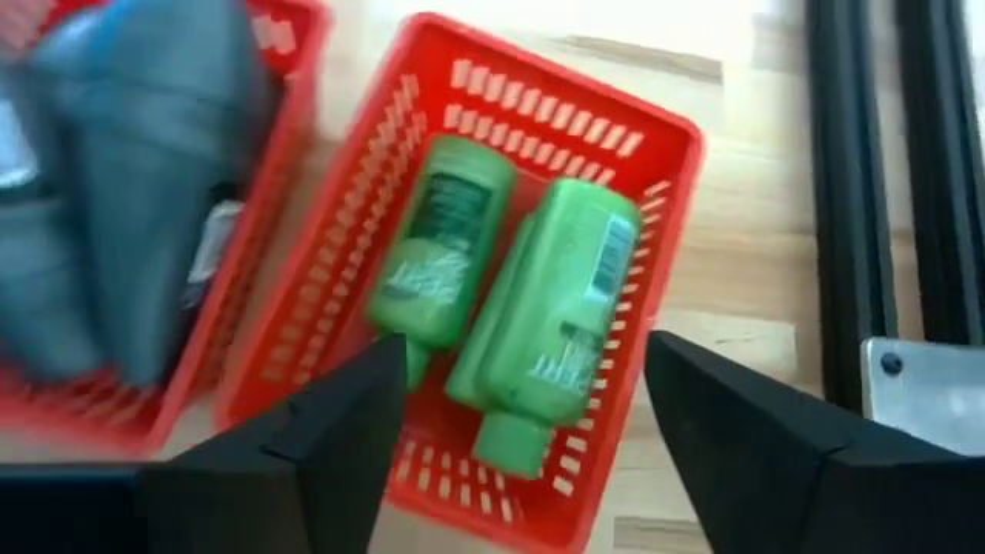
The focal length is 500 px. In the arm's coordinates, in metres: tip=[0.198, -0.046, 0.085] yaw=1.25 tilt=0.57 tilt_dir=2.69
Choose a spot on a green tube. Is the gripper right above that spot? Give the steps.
Green tube: pixel (439, 253)
Spot straight below the gripper: (506, 366)
Offset right in the picture ~ -0.024 m
Offset up in the picture ~ 0.043 m
Picture right, in the arm's axes = (cos(yaw), sin(yaw)) = (cos(1.25), sin(1.25)) = (0.315, 0.949)
Picture up, in the arm's axes = (-sin(yaw), cos(yaw)) = (-0.949, 0.315)
Move = offset right * picture right + offset up * picture up = -0.024 * (0.315, 0.949) + 0.043 * (-0.949, 0.315) = (-0.048, -0.009) m
New position = tip + move = (0.198, -0.046) + (-0.048, -0.009) = (0.150, -0.055) m
Length of the move = sqrt((-0.048)**2 + (-0.009)**2) = 0.049 m
Lined up (within 0.02 m)? 0.049 >= 0.02, so no
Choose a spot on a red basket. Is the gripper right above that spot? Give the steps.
Red basket: pixel (94, 410)
Spot straight below the gripper: (506, 366)
Offset right in the picture ~ -0.120 m
Offset up in the picture ~ -0.014 m
Picture right, in the arm's axes = (cos(yaw), sin(yaw)) = (cos(1.25), sin(1.25)) = (0.315, 0.949)
Picture up, in the arm's axes = (-sin(yaw), cos(yaw)) = (-0.949, 0.315)
Move = offset right * picture right + offset up * picture up = -0.120 * (0.315, 0.949) + (-0.014) * (-0.949, 0.315) = (-0.025, -0.118) m
New position = tip + move = (0.198, -0.046) + (-0.025, -0.118) = (0.173, -0.164) m
Length of the move = sqrt((-0.025)**2 + (-0.118)**2) = 0.121 m
Lined up (within 0.02 m)? 0.121 >= 0.02, so no
